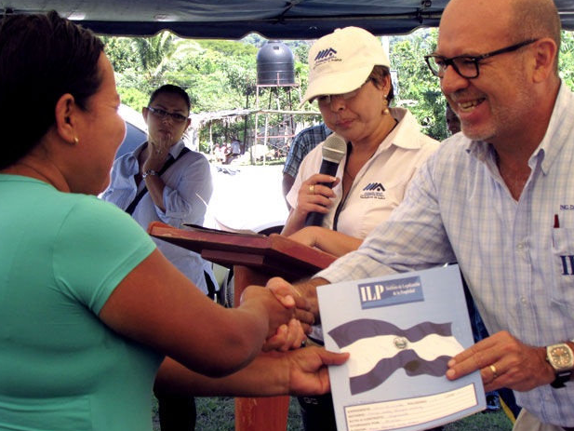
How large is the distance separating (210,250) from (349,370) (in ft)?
3.06

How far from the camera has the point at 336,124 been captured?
3294 mm

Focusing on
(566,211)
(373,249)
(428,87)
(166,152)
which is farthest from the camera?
(428,87)

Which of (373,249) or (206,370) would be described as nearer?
(206,370)

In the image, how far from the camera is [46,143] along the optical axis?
61.6 inches

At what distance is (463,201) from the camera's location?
2.36 metres

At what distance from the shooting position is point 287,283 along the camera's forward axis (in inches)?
96.0

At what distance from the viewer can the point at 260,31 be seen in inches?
291

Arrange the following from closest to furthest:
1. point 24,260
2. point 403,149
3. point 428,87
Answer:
point 24,260 < point 403,149 < point 428,87

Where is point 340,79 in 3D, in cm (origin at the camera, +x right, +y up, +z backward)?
(28, 69, -318)

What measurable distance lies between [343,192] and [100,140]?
1825 millimetres

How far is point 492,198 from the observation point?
2.25 meters

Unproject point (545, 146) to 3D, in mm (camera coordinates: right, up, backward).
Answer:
(861, 229, -2061)

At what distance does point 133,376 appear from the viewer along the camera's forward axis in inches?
62.3

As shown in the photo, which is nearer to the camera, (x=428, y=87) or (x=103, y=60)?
(x=103, y=60)

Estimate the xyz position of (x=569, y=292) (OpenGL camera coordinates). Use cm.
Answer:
(92, -25, -202)

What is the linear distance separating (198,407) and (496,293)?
4158 mm

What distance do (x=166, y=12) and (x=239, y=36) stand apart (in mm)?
1066

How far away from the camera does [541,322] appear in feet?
6.86

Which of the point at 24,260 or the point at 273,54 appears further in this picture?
the point at 273,54

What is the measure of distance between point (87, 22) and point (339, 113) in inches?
191

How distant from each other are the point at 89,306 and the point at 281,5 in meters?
5.83

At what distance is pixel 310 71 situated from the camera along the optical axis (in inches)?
134
